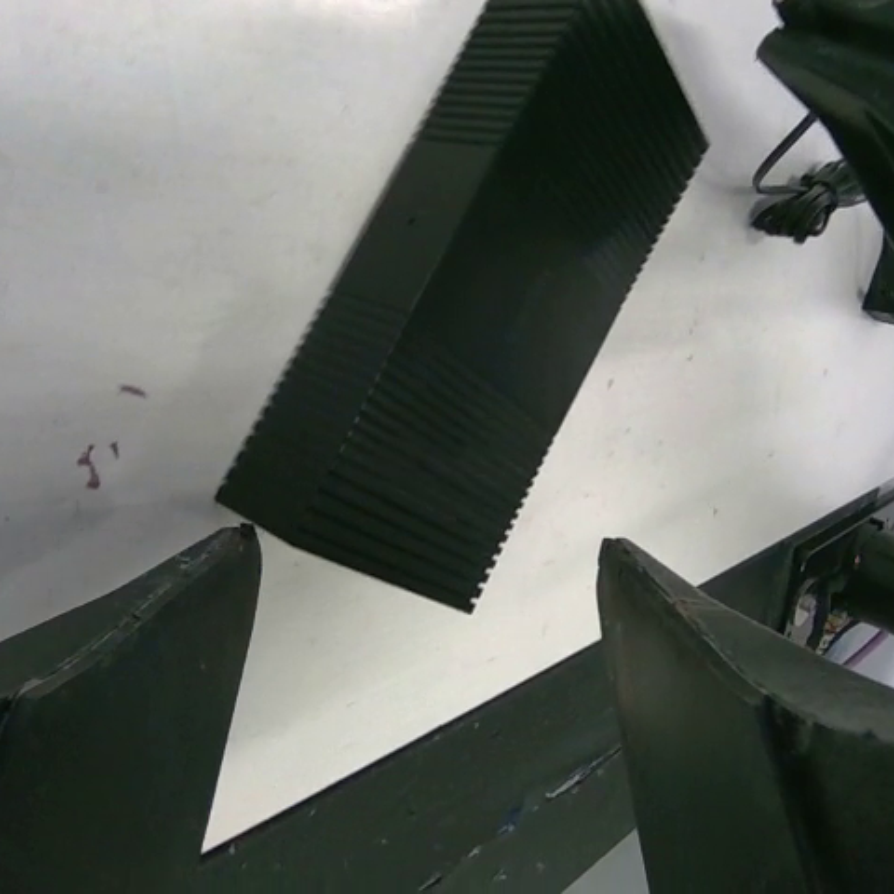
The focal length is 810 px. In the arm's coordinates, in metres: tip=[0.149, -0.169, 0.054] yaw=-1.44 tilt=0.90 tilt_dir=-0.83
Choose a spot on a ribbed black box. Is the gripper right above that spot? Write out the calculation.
Ribbed black box: pixel (382, 474)
Going straight down, the gripper lands at: (354, 512)
Error right in the image ≈ 0.008 m
Error up in the image ≈ 0.006 m
Image right, in the arm's axes = (cos(yaw), sin(yaw)) = (cos(-1.44), sin(-1.44)) = (0.130, -0.991)
Image up, in the arm's axes = (-sin(yaw), cos(yaw)) = (0.991, 0.130)
Move = error right * image right + error up * image up = 0.008 * (0.130, -0.991) + 0.006 * (0.991, 0.130) = (0.007, -0.007) m
Goal = tip + move = (0.149, -0.169) + (0.007, -0.007) = (0.156, -0.176) m
Length of the move = sqrt(0.007^2 + (-0.007)^2) = 0.010 m
Lined up (within 0.02 m)? 0.010 < 0.02, so yes
